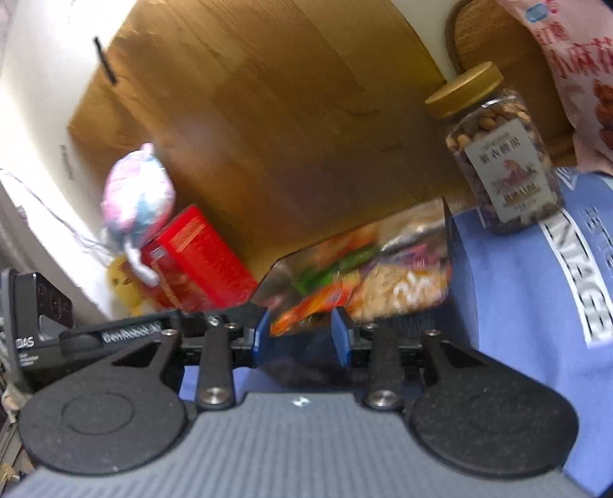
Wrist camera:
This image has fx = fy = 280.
The estimated depth of point (424,119) from the camera is 11.2 inches.
Between point (516,248) and point (515,138), the one lying at greater depth is point (516,248).
The vector from point (379,22) to point (313,107) has a length of 5.3 inches.
The distance from the camera to point (352,54) is 10.2 inches.
Point (313,107) sits 12.5 inches from the camera.
The straight-line distance between point (142,48) and point (516,248) is 21.6 inches.
The distance of point (424,119) from point (515,138) is about 5.0 inches.
